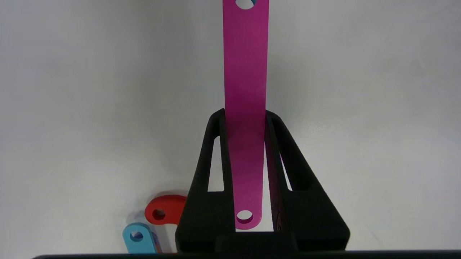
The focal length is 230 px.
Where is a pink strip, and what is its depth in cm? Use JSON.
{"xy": [245, 22], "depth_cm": 9.9}
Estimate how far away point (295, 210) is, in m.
0.07
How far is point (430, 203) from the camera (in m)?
0.18
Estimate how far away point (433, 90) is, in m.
0.16
